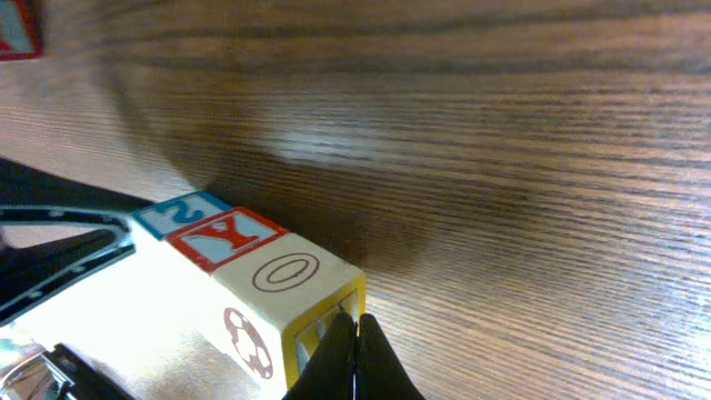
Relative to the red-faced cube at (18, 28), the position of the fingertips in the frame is lower.
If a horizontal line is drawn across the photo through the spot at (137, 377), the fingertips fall above it.
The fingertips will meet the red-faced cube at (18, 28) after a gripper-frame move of 16.0 cm to the left, 7.4 cm up and 11.6 cm forward.
